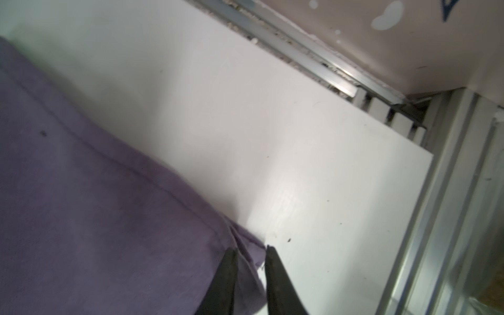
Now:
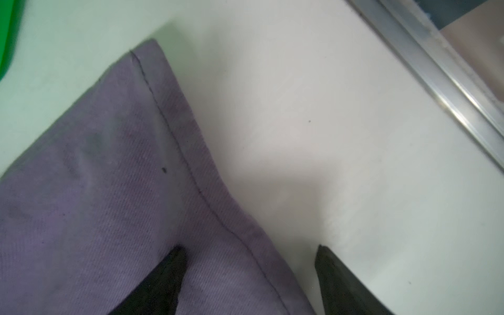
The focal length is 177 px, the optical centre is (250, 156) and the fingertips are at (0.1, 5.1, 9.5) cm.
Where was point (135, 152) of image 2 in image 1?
[11, 132]
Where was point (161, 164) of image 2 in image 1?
[39, 129]
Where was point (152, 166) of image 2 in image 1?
[31, 136]
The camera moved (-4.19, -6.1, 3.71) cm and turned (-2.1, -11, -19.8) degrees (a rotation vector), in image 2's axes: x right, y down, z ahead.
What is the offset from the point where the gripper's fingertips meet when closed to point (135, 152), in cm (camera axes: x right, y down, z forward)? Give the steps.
Same point in image 1: (11, 132)
Lens distortion: small
Without the rotation = (11, 132) rotated by (2.1, 11, 19.8) degrees = (103, 70)
Parallax in y = 70 - 152 = -82 px
Pixels from centre = 70 - 156 = -86 px
Depth = (focal length · move down - pixels from centre · move ahead) / parallax = (177 · (-6.1) - (-86) · 3.71) / (-82) = (-1079.7 - (-319.06)) / (-82) = -760.64 / (-82) = 9.3 cm
Right of the camera = (x - centre x) · depth / focal length = (135 - 250) · 9.3 / 177 = -6.0 cm
Down from the camera = (y - centre y) · depth / focal length = (152 - 156) · 9.3 / 177 = -0.2 cm
Offset = (right, down, depth) - fingertips = (-6.0, -0.2, 9.3) - (0.1, 5.1, 9.5) = (-6.1, -5.3, -0.2) cm
Between the fingers? no
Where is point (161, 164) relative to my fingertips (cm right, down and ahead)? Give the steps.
Same point in image 1: (39, 129)
Lens distortion: small
Without the rotation = (39, 129) rotated by (2.1, 11, 19.8) degrees = (122, 74)
Parallax in y = 74 - 164 = -90 px
Pixels from centre = 74 - 156 = -82 px
Depth = (focal length · move down - pixels from centre · move ahead) / parallax = (177 · (-6.1) - (-82) · 3.71) / (-90) = (-1079.7 - (-304.22)) / (-90) = -775.48 / (-90) = 8.6 cm
Right of the camera = (x - centre x) · depth / focal length = (161 - 250) · 8.6 / 177 = -4.3 cm
Down from the camera = (y - centre y) · depth / focal length = (164 - 156) · 8.6 / 177 = 0.4 cm
Offset = (right, down, depth) - fingertips = (-4.3, 0.4, 8.6) - (0.1, 5.1, 9.5) = (-4.4, -4.7, -0.9) cm
Between the fingers? no
